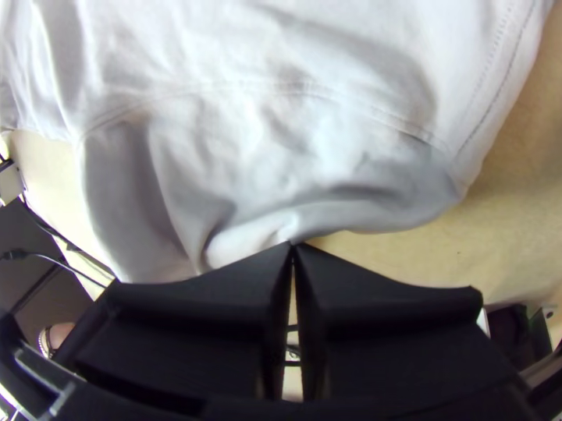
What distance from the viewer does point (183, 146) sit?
123mm

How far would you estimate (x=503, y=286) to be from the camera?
0.399 ft

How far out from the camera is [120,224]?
131 millimetres

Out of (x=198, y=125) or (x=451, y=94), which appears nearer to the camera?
(x=451, y=94)

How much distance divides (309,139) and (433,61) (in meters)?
0.059

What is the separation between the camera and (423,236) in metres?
0.120

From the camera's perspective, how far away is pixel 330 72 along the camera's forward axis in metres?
0.087

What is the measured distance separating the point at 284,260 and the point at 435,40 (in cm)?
9.3

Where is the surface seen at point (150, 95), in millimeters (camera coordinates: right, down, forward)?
(-65, -54, 111)

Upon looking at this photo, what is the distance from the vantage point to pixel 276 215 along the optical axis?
126 millimetres

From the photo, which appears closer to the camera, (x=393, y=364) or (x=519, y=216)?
(x=393, y=364)

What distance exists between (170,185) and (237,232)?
0.044 metres

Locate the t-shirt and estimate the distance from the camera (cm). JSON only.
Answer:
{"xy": [257, 132], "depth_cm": 10.8}

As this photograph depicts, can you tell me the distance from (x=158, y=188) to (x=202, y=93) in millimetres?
61

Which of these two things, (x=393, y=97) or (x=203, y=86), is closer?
(x=393, y=97)

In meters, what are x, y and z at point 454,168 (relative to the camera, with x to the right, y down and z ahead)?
(0.068, -0.015, 0.088)

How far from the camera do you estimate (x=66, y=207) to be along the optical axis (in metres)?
0.246

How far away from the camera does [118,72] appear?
0.104 metres
